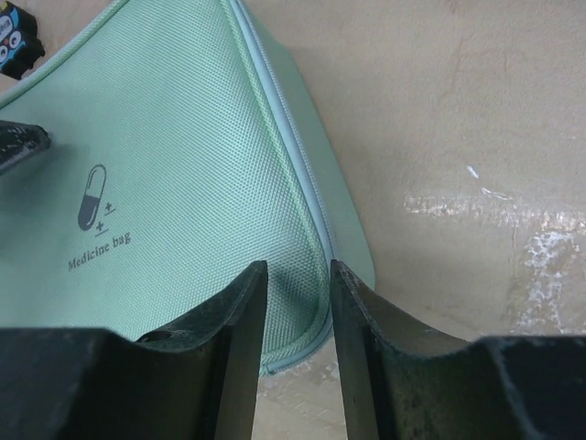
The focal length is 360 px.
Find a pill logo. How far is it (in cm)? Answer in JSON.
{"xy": [96, 178], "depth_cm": 20.6}
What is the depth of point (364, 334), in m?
0.075
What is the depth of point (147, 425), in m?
0.044
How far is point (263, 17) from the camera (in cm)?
27.9
